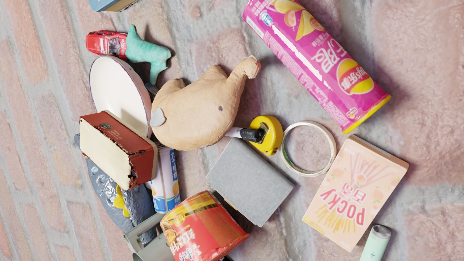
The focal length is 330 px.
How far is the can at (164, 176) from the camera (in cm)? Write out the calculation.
Edge pixels: (158, 145), (166, 212)
Real size ≈ 13.4 cm
Size in the image = √((166 − 158)² + (212 − 145)²) = 67 px
Distance = focal length × real size ÷ size in the image = 330 × 13.4 ÷ 67 = 66.0 cm
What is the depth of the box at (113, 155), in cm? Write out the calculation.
Edge pixels: (82, 116), (151, 180)
Real size ≈ 17.7 cm
Size in the image = √((151 − 82)² + (180 − 116)²) = 94 px
Distance = focal length × real size ÷ size in the image = 330 × 17.7 ÷ 94 = 62.1 cm
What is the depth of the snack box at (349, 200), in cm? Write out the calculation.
Edge pixels: (381, 149), (323, 235)
Real size ≈ 14.8 cm
Size in the image = √((381 − 323)² + (235 − 149)²) = 104 px
Distance = focal length × real size ÷ size in the image = 330 × 14.8 ÷ 104 = 47.0 cm
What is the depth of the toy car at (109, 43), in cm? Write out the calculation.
Edge pixels: (85, 40), (127, 46)
Real size ≈ 8.2 cm
Size in the image = √((127 − 85)² + (46 − 40)²) = 42 px
Distance = focal length × real size ÷ size in the image = 330 × 8.2 ÷ 42 = 64.4 cm
